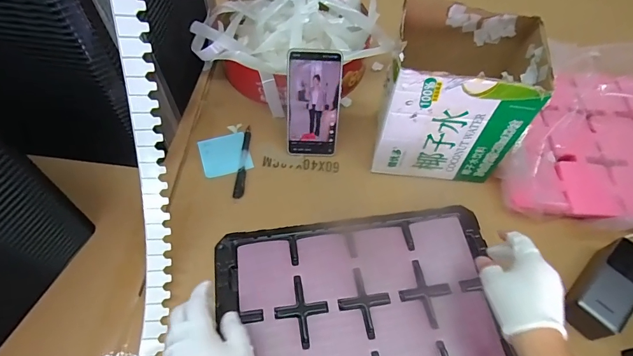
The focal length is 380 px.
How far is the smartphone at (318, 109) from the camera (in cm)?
57.1
